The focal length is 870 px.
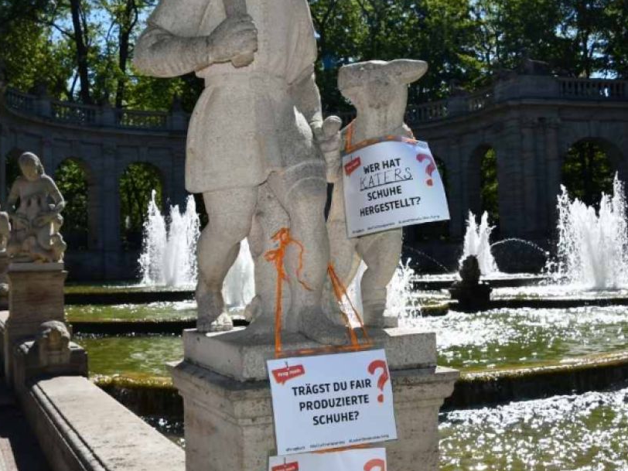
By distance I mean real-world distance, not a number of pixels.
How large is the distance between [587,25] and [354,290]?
1087 inches

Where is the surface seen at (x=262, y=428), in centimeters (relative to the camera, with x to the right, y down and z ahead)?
(-19, 70, 316)

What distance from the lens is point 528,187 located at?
30.8 m

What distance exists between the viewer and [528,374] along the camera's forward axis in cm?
823

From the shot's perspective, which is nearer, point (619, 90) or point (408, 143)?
point (408, 143)

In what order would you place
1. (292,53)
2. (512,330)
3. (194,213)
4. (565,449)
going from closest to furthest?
(292,53)
(565,449)
(512,330)
(194,213)

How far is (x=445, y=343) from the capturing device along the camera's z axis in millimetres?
11661

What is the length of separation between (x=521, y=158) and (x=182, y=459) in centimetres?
2775

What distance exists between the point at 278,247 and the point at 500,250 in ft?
89.3

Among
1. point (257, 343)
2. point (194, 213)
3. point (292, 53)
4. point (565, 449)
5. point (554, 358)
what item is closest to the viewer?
point (257, 343)

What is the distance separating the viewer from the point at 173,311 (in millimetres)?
16631

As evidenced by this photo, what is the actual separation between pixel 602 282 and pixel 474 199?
1262cm

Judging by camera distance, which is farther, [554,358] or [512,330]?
[512,330]

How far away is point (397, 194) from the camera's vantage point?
3.55 m

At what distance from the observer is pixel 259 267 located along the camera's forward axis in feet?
12.5

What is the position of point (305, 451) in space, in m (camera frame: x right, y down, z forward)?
(-0.03, 0.77, 3.12)

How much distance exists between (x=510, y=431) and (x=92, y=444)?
3818 mm

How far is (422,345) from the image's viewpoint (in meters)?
3.47

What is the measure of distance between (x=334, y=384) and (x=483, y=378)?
510cm

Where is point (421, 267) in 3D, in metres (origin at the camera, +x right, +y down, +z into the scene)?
(3.98, 1.20, 32.21)

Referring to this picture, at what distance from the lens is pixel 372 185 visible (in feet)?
11.8

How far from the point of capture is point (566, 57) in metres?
38.4
